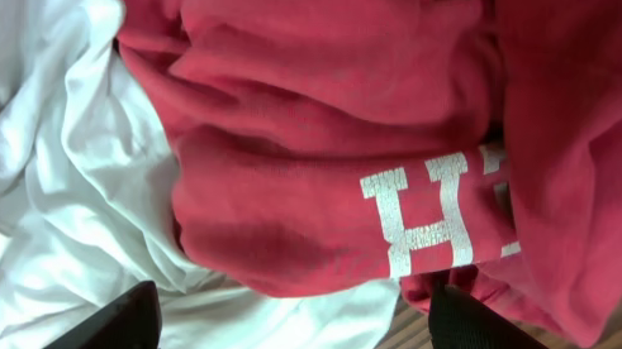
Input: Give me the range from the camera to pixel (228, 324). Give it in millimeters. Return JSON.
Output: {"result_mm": 230}
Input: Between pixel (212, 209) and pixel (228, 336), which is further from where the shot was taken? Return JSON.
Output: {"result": "pixel (228, 336)"}
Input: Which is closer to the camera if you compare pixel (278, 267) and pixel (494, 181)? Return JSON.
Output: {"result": "pixel (494, 181)"}
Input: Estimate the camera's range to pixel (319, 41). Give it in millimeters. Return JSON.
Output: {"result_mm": 137}
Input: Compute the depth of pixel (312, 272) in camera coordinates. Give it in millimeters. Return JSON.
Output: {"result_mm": 148}
